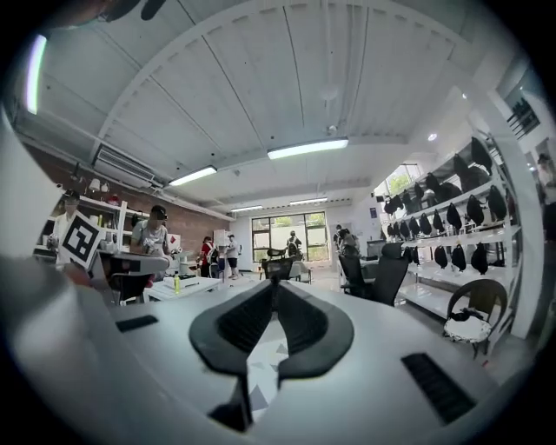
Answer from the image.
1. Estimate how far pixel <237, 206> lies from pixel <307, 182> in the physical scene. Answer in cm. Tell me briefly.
The real-world distance between pixel <307, 182> and pixel <237, 206> is approximately 268.7 centimeters.
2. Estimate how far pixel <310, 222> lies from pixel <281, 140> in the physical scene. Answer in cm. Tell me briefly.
The real-world distance between pixel <281, 140> and pixel <310, 222> is approximately 346.1 centimeters.
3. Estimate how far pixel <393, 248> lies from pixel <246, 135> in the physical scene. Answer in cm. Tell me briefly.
The real-world distance between pixel <246, 135> and pixel <393, 248> is approximately 243.1 centimeters.
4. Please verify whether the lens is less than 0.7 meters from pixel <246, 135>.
no
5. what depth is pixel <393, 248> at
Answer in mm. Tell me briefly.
From where the picture was taken, pixel <393, 248> is about 1070 millimeters away.
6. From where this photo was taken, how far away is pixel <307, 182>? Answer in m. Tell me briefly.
Along the camera's viewing axis, pixel <307, 182> is 3.499 meters out.
